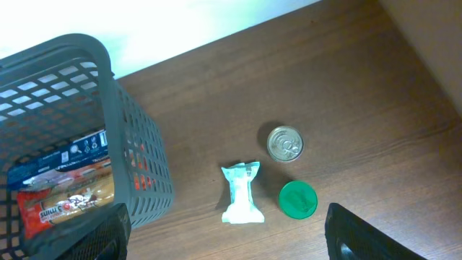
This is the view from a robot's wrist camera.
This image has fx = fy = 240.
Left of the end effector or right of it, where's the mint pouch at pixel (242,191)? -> Right, judging by the image.
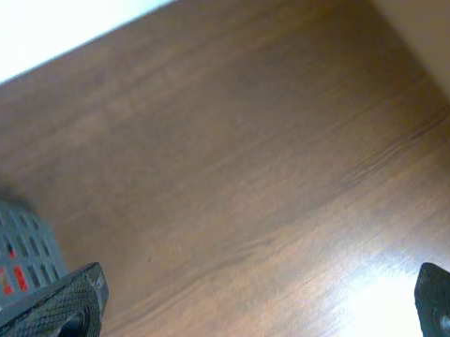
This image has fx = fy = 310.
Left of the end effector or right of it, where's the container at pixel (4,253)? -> Left, judging by the image.
